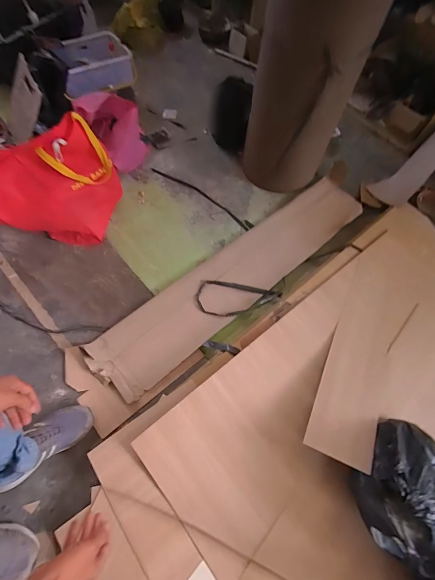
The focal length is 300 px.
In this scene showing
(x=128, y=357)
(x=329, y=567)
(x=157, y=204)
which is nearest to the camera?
(x=329, y=567)

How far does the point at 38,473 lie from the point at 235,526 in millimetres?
549

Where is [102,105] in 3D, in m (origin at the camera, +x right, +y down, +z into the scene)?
(-0.473, -0.757, 1.219)

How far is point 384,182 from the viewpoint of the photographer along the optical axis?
152.0 cm

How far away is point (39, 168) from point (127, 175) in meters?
0.36

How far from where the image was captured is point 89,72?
1424 mm

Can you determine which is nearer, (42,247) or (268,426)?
(268,426)

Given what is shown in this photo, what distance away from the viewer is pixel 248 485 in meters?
0.78

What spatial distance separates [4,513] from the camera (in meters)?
0.77

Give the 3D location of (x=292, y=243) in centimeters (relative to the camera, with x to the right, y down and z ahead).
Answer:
(30.9, -19.1, 122.2)

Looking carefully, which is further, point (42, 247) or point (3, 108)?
point (3, 108)

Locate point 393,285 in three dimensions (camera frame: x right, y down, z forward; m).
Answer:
(0.667, -0.018, 1.128)

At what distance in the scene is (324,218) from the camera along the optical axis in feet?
4.33

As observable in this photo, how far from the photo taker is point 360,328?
1035 millimetres

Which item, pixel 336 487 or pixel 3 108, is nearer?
pixel 336 487

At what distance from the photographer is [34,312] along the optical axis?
40.48 inches

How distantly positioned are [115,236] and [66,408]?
647 millimetres

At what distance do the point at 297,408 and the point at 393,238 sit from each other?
837 mm

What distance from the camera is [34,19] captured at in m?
1.61

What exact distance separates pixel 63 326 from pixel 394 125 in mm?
1879

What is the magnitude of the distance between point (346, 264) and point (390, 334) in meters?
0.30

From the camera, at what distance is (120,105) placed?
115.6cm

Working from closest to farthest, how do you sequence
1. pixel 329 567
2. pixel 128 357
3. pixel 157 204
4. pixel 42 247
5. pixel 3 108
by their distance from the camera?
pixel 329 567
pixel 128 357
pixel 42 247
pixel 157 204
pixel 3 108
